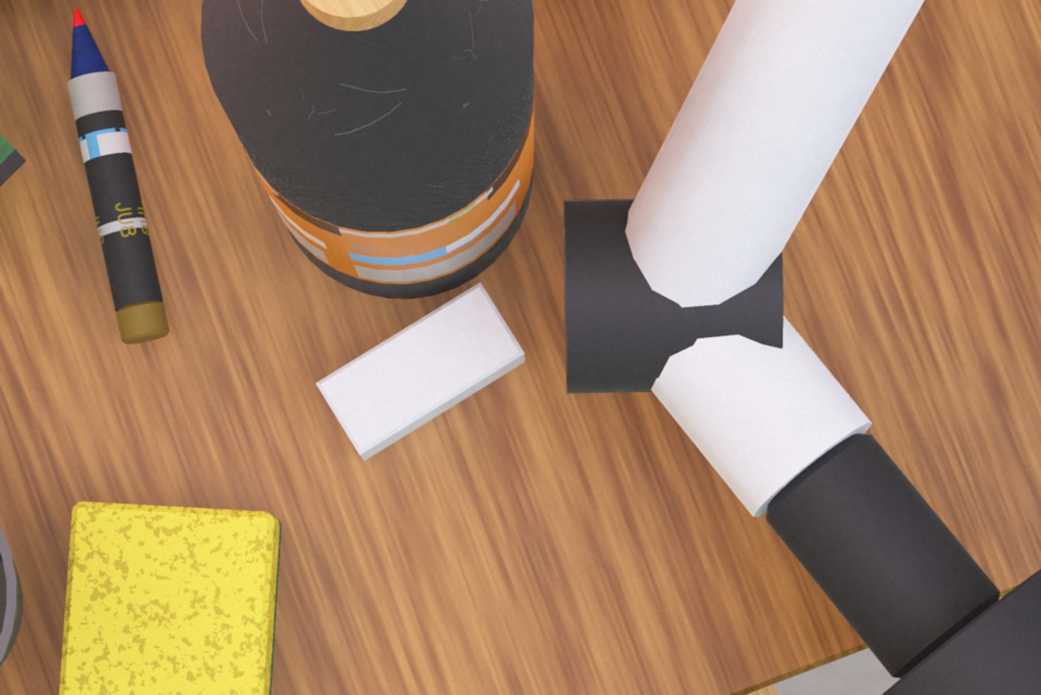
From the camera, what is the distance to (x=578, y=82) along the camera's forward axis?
1064 millimetres

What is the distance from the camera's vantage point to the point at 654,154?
41.80 inches

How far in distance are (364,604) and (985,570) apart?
0.206 meters

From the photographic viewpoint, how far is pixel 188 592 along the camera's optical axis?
1014mm

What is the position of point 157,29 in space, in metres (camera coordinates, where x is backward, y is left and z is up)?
(-1.067, 0.123, 0.108)

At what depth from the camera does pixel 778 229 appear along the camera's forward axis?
92.6 centimetres

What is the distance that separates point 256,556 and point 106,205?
5.09 inches

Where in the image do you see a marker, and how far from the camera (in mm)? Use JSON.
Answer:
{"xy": [115, 191], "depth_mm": 1045}

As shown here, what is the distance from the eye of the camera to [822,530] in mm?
940

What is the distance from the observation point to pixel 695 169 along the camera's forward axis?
2.997 ft

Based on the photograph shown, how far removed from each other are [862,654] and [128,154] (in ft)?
2.689

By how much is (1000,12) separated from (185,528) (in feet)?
1.065

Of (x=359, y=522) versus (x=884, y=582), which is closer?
(x=884, y=582)

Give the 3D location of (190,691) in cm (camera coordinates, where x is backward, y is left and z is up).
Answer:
(-101.0, 10.6, -11.0)

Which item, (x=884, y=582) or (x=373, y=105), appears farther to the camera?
(x=884, y=582)

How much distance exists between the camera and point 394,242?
922mm

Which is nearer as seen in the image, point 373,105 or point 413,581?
point 373,105

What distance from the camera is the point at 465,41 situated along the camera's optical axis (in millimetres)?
800
